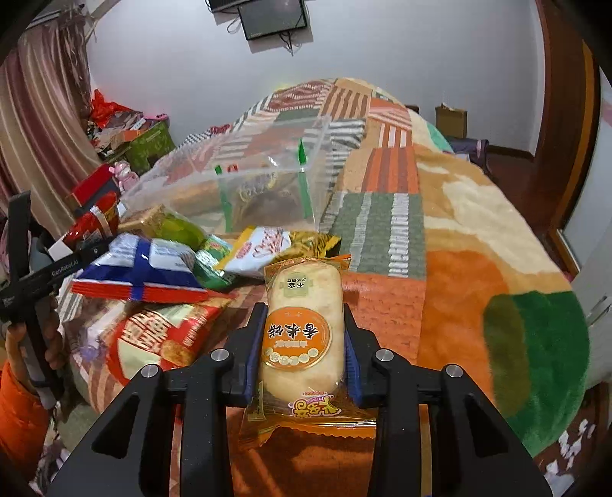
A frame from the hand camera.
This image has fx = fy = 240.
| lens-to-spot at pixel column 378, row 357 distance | 7.4 cm |
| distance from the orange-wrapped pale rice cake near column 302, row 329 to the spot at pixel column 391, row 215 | 16.4 cm |
